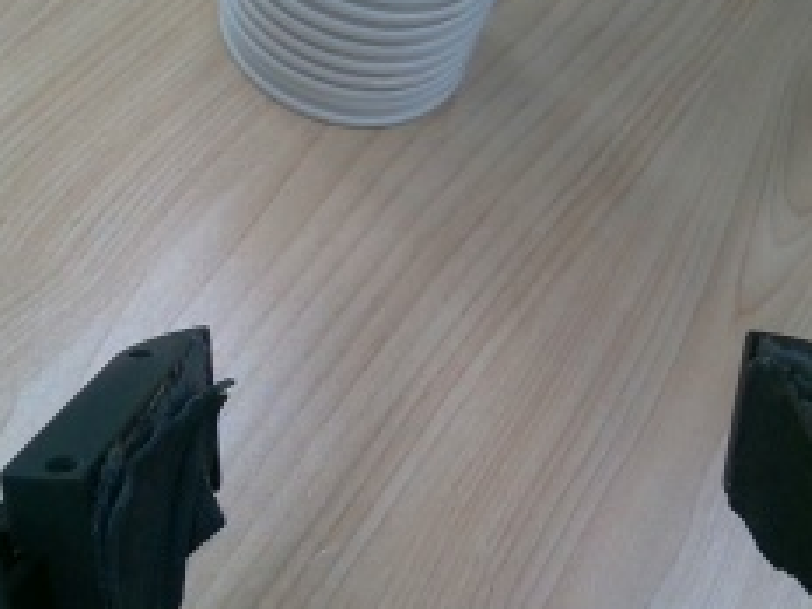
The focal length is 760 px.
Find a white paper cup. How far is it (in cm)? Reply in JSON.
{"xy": [355, 22], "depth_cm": 17.6}
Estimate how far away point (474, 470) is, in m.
0.178
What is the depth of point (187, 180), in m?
0.191
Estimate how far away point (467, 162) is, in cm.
21.2
